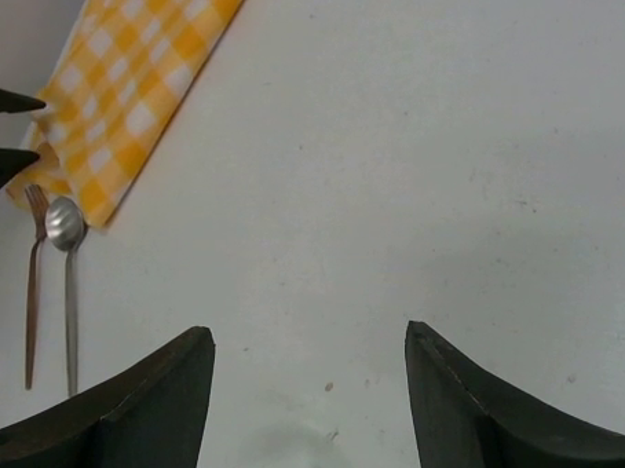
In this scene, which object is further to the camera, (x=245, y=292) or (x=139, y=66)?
(x=139, y=66)

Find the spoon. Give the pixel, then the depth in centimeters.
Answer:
(68,292), 48.9 centimeters

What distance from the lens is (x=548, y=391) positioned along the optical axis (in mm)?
240

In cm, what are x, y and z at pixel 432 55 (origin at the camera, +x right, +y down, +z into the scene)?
(7.8, -11.4, 35.4)

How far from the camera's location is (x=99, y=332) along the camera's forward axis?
0.44 metres

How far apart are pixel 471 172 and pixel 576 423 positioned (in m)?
0.24

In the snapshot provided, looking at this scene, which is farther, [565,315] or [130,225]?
[130,225]

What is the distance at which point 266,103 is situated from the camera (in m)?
0.43

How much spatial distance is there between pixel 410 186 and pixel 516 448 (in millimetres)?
270

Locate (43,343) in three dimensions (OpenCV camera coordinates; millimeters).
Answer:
(-240, 98, 484)

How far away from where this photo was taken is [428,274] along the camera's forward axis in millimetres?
297

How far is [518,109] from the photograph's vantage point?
304 millimetres

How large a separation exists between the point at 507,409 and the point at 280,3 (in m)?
0.45

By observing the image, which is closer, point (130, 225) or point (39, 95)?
point (130, 225)

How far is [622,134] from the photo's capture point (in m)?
0.27

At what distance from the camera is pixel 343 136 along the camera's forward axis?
372 mm

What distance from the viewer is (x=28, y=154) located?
569mm

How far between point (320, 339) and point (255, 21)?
301 millimetres
